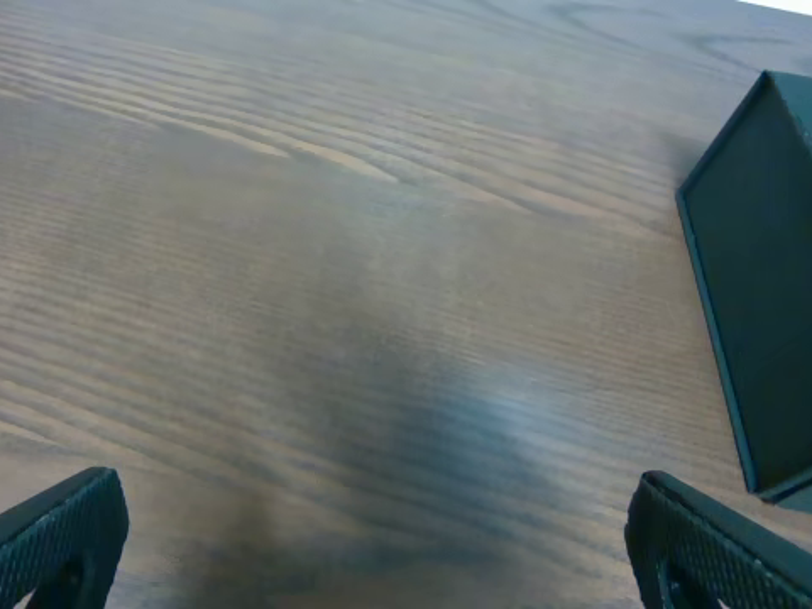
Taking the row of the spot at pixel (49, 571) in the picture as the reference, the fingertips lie above it.
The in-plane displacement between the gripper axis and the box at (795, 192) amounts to 17cm right and 2cm up.
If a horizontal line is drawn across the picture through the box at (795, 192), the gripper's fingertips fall below it.
